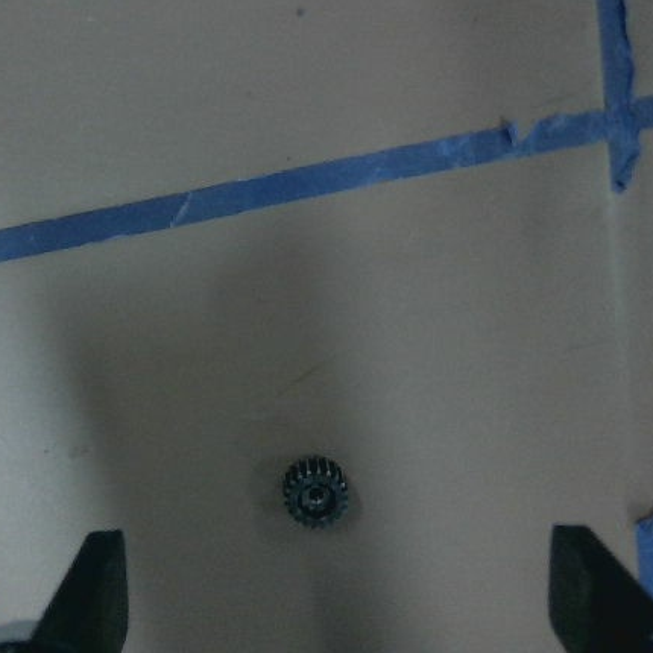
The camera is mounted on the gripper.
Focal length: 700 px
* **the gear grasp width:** 2.1 centimeters
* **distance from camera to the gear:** 24.0 centimeters
